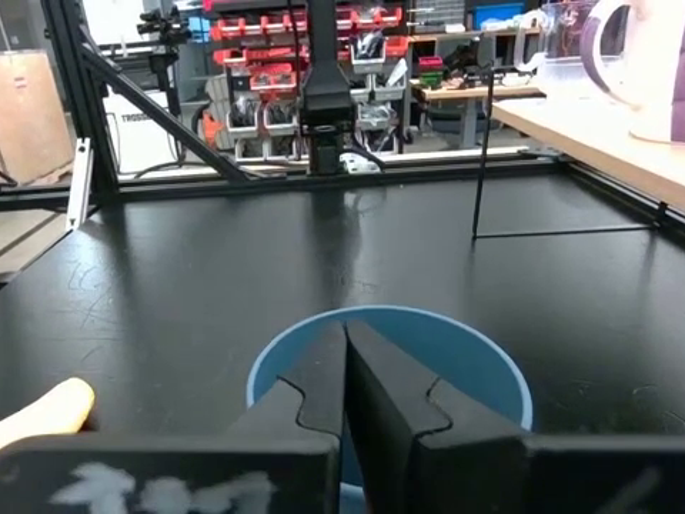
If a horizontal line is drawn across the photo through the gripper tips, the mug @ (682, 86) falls above it.
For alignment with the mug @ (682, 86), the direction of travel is right.
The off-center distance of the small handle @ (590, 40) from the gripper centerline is 160 millimeters right.
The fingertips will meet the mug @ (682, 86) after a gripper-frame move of 207 millimeters right, 56 millimeters up and 181 millimeters forward.
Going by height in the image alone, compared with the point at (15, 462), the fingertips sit higher.
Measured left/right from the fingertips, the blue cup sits 44 millimeters right.
